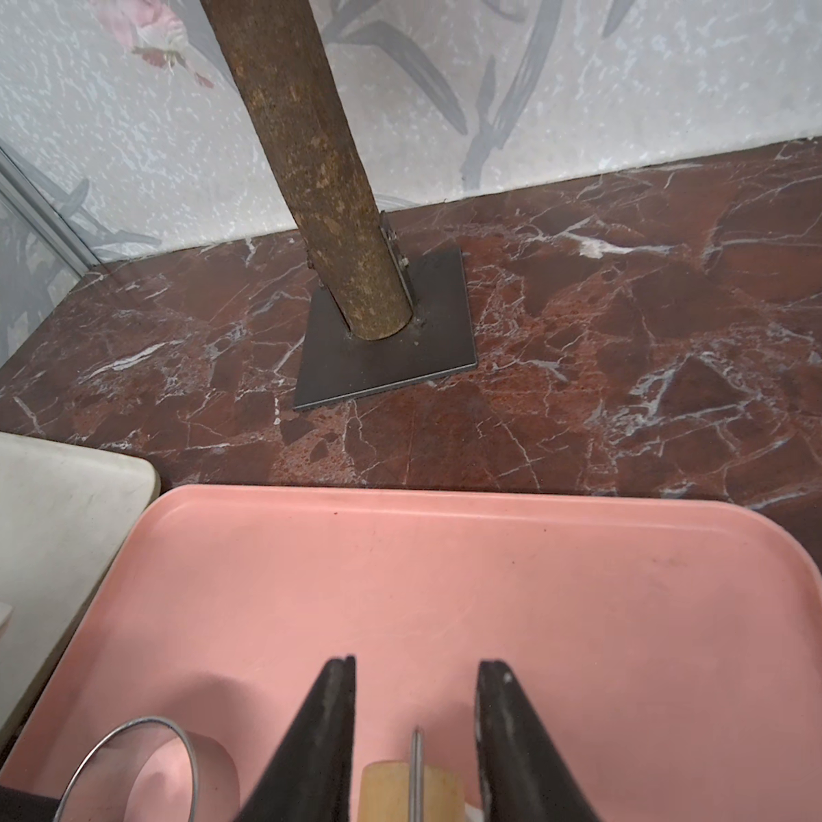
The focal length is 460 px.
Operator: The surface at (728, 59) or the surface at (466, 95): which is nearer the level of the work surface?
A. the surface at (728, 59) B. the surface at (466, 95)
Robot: A
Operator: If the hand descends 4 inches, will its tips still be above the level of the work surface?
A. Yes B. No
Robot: A
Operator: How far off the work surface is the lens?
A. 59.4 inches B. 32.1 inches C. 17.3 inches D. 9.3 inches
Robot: D
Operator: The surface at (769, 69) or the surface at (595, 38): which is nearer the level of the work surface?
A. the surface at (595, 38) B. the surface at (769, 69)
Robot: B
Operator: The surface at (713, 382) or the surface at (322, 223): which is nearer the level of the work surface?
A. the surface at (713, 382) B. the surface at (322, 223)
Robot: A
